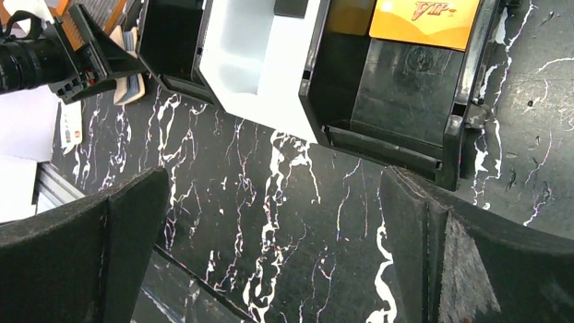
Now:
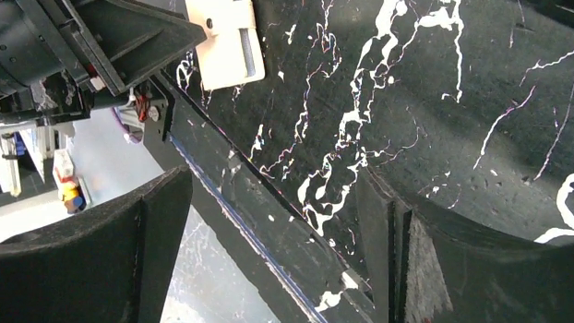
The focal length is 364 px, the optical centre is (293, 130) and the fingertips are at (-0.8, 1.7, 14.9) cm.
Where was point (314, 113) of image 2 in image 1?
[245, 232]
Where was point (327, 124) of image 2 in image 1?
[254, 237]
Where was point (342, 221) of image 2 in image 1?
[276, 308]
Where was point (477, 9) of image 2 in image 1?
[315, 152]
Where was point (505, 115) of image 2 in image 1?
[342, 204]
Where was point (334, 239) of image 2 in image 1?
out of view
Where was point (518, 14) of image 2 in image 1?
[332, 152]
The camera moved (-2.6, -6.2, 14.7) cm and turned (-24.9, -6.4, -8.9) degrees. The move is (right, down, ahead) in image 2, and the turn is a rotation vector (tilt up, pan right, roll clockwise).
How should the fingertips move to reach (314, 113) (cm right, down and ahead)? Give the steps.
In image 1: (245, 232)
Lens distortion: small
With the camera's turn undone = (245, 232) rotated by (24.9, 6.4, 8.9) degrees = (285, 66)
Shift in y = 66 - 113 = -47 px
Pixels from centre = 66 - 130 = -64 px
Depth = (focal length × move down - pixels from centre × move ahead) / shift = (364 × (-6.2) - (-64) × 14.7) / (-47) = (-2256.8 - (-940.8)) / (-47) = -1316 / (-47) = 28.0 cm
Right of the camera = (x - centre x) × depth / focal length = (314 - 293) × 28.0 / 364 = 1.6 cm
Down from the camera = (y - centre y) × depth / focal length = (113 - 130) × 28.0 / 364 = -1.3 cm
Offset = (right, down, depth) - fingertips = (1.6, -1.3, 28.0) - (-0.8, 1.7, 14.9) = (2.4, -3.0, 13.1) cm
Is that point where the fingertips would close? no
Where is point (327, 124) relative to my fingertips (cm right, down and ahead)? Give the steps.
In image 1: (254, 237)
Lens distortion: small
With the camera's turn undone = (254, 237) rotated by (24.9, 6.4, 8.9) degrees = (292, 72)
Shift in y = 72 - 124 = -52 px
Pixels from centre = 72 - 130 = -58 px
Depth = (focal length × move down - pixels from centre × move ahead) / shift = (364 × (-6.2) - (-58) × 14.7) / (-52) = (-2256.8 - (-852.6)) / (-52) = -1404.2 / (-52) = 27.0 cm
Right of the camera = (x - centre x) × depth / focal length = (327 - 293) × 27.0 / 364 = 2.5 cm
Down from the camera = (y - centre y) × depth / focal length = (124 - 130) × 27.0 / 364 = -0.4 cm
Offset = (right, down, depth) - fingertips = (2.5, -0.4, 27.0) - (-0.8, 1.7, 14.9) = (3.3, -2.1, 12.1) cm
Is that point where the fingertips would close? no
